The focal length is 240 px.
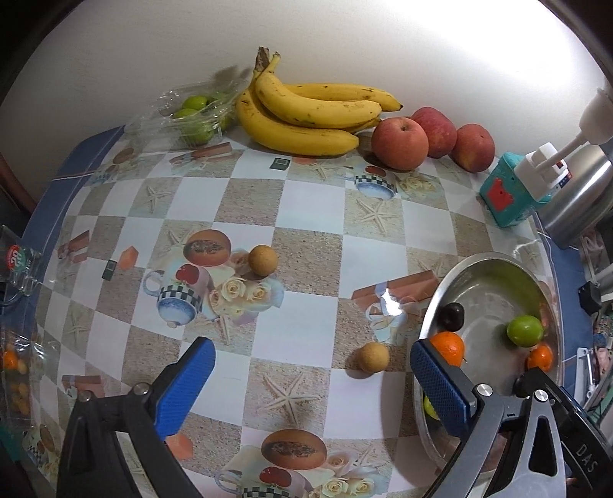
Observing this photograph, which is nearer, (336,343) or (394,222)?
(336,343)

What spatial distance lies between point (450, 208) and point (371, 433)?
26.5 cm

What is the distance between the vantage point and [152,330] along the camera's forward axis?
182 millimetres

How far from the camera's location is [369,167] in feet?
0.881

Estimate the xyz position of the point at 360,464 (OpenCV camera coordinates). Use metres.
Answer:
(0.043, 0.165, 0.146)

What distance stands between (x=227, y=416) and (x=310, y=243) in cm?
17.3

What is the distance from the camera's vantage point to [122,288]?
0.195m

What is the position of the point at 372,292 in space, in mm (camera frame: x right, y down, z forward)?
(55, 21, 206)

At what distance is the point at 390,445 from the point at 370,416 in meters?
0.037

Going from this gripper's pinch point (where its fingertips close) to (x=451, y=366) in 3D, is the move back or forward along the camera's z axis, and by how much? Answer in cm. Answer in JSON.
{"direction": "back", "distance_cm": 5.2}

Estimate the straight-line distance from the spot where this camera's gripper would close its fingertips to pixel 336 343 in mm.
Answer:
68

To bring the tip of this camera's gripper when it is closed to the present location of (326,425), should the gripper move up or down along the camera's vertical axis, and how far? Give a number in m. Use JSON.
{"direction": "down", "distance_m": 0.091}

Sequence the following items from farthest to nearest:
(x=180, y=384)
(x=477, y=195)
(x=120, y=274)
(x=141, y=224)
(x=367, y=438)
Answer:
(x=477, y=195) → (x=141, y=224) → (x=120, y=274) → (x=367, y=438) → (x=180, y=384)

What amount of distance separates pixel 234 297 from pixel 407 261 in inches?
6.56

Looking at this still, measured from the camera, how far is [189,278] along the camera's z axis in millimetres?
205

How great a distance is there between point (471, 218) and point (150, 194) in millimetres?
416

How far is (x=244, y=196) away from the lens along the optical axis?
0.785 ft

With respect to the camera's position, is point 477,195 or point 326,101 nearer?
point 326,101

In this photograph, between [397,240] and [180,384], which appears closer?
[180,384]

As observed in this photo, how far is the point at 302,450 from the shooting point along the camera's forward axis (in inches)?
5.95

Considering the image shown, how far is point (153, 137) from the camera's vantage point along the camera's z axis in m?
0.270

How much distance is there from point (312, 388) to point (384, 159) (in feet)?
0.856

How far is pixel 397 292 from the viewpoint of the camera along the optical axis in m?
0.207

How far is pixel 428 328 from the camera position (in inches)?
6.43

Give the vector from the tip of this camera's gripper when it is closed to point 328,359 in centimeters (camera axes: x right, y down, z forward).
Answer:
(1.5, 3.9, 5.3)

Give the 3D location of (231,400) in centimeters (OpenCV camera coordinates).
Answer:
(-6.5, 10.8, 16.5)

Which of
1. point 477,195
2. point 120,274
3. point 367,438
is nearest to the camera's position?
point 367,438
